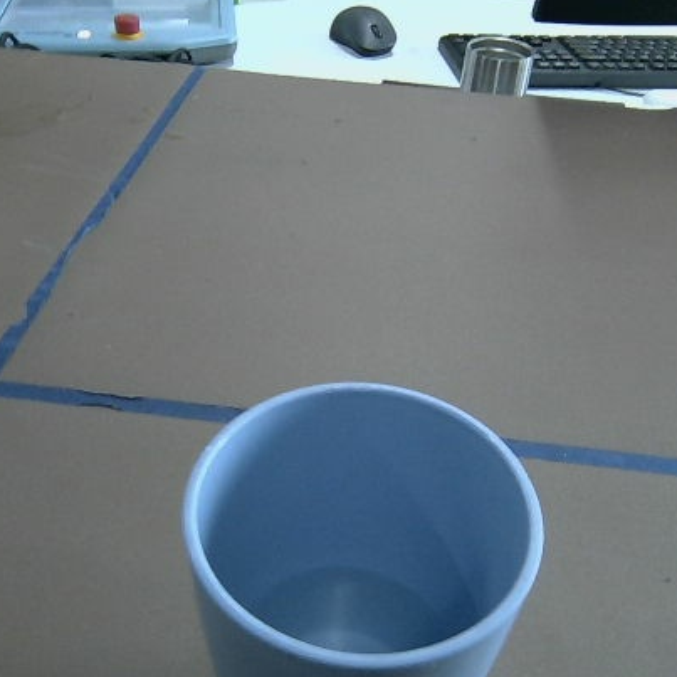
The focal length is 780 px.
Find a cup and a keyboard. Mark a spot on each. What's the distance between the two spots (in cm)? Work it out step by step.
Cup: pixel (499, 61), depth ≈ 65.1 cm
Keyboard: pixel (570, 61), depth ≈ 93.7 cm
Gap across the image ≈ 19.3 cm
Depth gap = 93.7 - 65.1 = 28.6 cm
Total distance = √(gap across the image² + depth gap²) = √(19.3² + 28.6²) = 34.5 cm
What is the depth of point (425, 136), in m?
0.56
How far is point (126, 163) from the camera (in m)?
0.51
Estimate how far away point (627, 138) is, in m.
0.58
